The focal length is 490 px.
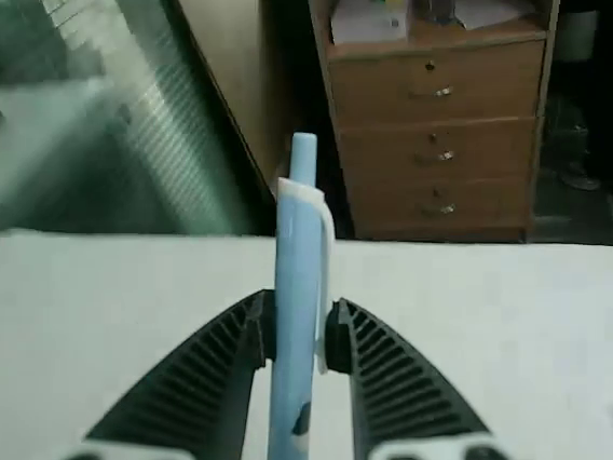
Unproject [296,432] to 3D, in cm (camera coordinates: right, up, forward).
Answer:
(-0.3, -5.4, 13.0)

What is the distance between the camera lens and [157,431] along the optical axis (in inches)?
3.28

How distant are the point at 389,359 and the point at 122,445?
56mm

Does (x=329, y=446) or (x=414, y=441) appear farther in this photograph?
(x=329, y=446)

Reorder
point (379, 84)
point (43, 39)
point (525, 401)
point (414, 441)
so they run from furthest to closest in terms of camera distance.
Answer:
point (379, 84) → point (43, 39) → point (525, 401) → point (414, 441)

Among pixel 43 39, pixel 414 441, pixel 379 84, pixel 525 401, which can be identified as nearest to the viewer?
pixel 414 441

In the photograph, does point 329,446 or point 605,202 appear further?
point 605,202

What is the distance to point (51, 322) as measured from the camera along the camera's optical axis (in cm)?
56.7

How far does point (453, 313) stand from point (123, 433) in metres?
0.423

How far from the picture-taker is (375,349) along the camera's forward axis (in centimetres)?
11.0

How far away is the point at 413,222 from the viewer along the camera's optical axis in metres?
1.494

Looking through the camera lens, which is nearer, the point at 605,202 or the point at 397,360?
the point at 397,360

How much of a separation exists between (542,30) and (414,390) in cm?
116.0

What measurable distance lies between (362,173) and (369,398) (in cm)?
133.6

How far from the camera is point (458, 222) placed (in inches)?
57.50

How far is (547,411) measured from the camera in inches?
15.13

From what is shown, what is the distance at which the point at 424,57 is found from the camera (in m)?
1.129

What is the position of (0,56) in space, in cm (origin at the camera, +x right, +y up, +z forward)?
(-50.3, 28.5, 81.9)

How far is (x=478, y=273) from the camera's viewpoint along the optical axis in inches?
19.32

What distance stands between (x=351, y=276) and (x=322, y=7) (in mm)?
842

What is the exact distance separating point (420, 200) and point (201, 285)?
0.994 m

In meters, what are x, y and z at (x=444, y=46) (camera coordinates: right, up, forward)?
(0.311, 0.413, 1.102)

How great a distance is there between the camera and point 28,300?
23.55 inches
